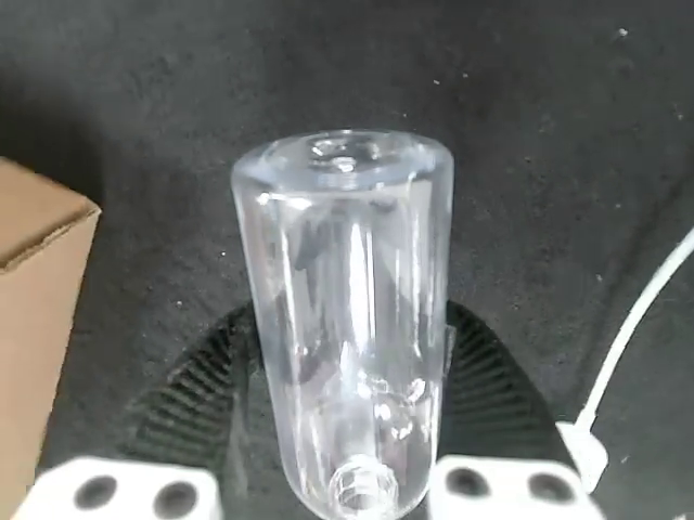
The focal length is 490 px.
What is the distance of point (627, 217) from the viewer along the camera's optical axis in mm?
147

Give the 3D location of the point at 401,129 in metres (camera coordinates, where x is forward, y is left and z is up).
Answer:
(0.141, -0.017, 0.036)

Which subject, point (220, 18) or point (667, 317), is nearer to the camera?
point (220, 18)

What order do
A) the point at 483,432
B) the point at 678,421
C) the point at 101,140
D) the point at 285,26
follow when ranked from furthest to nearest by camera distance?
the point at 678,421 → the point at 101,140 → the point at 285,26 → the point at 483,432

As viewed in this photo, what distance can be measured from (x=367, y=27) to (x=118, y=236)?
0.345 feet

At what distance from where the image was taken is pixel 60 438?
218 mm

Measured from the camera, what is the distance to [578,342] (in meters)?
0.168

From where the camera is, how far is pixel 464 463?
0.258ft

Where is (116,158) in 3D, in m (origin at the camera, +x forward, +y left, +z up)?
(0.155, 0.070, 0.030)

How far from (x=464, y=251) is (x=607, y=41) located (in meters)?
0.068

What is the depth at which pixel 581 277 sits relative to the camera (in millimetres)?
157

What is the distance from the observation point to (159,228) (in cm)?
16.4

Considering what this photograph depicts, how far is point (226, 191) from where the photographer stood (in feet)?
0.511

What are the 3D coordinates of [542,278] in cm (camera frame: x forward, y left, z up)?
(15.9, -6.5, -0.8)

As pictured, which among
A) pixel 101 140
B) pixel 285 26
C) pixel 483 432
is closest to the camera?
pixel 483 432

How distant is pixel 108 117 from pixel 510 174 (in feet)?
0.397

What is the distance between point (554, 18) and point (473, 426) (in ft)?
0.336

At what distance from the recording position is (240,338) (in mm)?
115

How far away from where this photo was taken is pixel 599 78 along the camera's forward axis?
130 mm

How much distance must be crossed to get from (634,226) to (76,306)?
0.626 ft

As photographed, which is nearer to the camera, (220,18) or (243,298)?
(220,18)

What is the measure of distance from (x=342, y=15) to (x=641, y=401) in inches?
6.48
